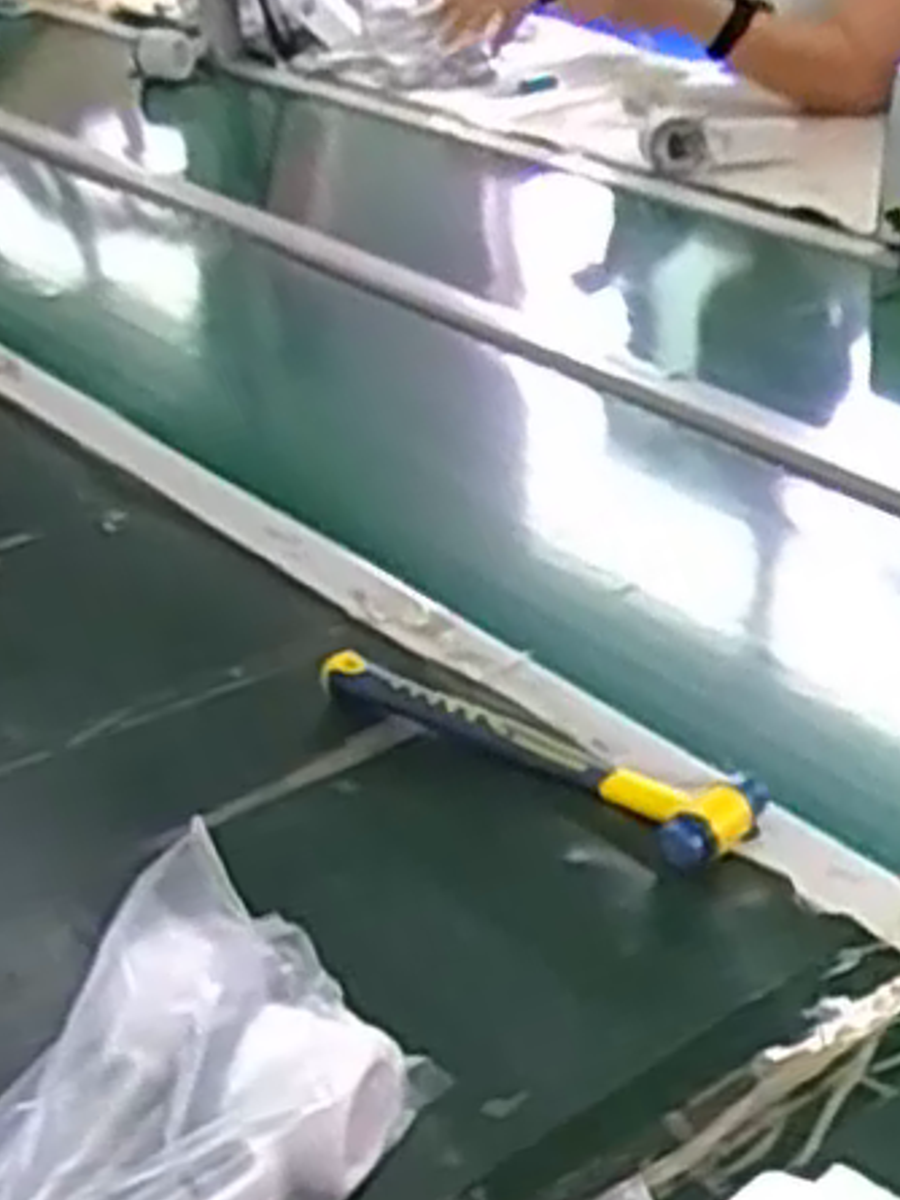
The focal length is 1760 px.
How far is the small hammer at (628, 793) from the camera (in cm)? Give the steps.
Opposite edges: (323, 686), (757, 834)
Physical span across the view ≈ 21.5 cm
Span in the image = √((757 − 323)² + (834 − 686)²) = 459 px
Depth = focal length × physical span ÷ span in the image = 1760 × 21.5 ÷ 459 = 82.4 cm
